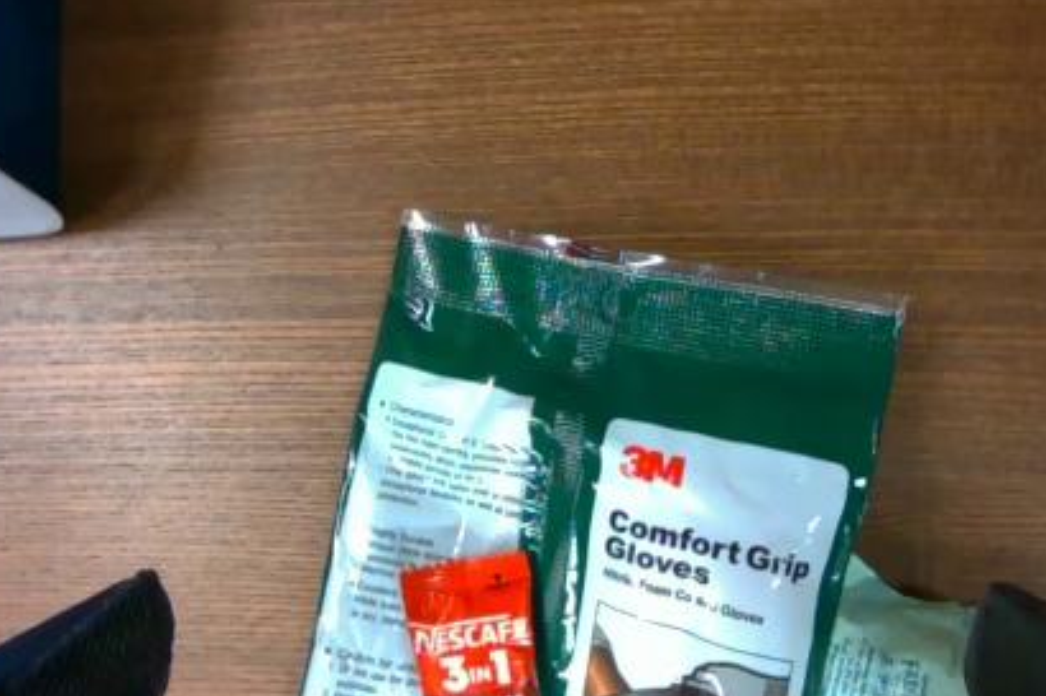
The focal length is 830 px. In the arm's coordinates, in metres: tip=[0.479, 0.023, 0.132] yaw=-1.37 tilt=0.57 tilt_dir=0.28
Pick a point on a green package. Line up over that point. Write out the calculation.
Green package: pixel (618, 421)
Going straight down, the gripper lands at: (593, 520)
Gap right in the picture ~ 0.007 m
Gap up in the picture ~ 0.025 m
Picture right, in the arm's axes = (cos(yaw), sin(yaw)) = (cos(-1.37), sin(-1.37)) = (0.199, -0.980)
Picture up, in the arm's axes = (-sin(yaw), cos(yaw)) = (0.980, 0.199)
Move = gap right * picture right + gap up * picture up = 0.007 * (0.199, -0.980) + 0.025 * (0.980, 0.199) = (0.026, -0.002) m
New position = tip + move = (0.479, 0.023) + (0.026, -0.002) = (0.505, 0.021) m
Distance to move = sqrt(0.026**2 + (-0.002)**2) = 0.026 m
Lined up to begin with (within 0.02 m)? 0.026 >= 0.02, so no
